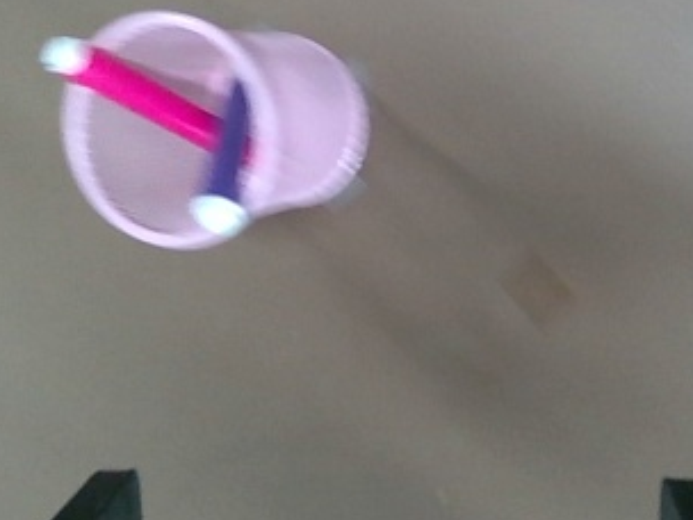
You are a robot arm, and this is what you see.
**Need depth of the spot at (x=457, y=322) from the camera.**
41.5 cm

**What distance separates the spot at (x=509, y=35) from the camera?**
37.8 cm

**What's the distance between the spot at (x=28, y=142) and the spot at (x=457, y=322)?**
24.8 cm

